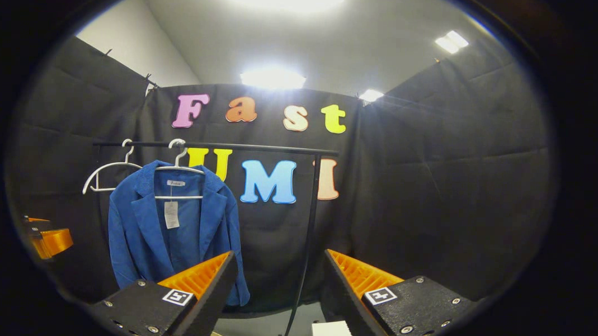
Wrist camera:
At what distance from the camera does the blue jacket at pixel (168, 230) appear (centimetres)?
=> It's 38.6 cm away.
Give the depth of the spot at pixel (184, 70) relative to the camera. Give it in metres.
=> Somewhere near 2.206 m.
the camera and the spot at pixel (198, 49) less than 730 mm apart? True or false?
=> False.
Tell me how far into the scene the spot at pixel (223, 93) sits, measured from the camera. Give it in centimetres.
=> It's roughly 113.3 cm from the lens.
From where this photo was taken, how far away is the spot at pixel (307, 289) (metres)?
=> The spot at pixel (307, 289) sits about 1.083 m away.
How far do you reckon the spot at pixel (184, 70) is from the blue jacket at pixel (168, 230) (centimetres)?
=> 324.1 cm
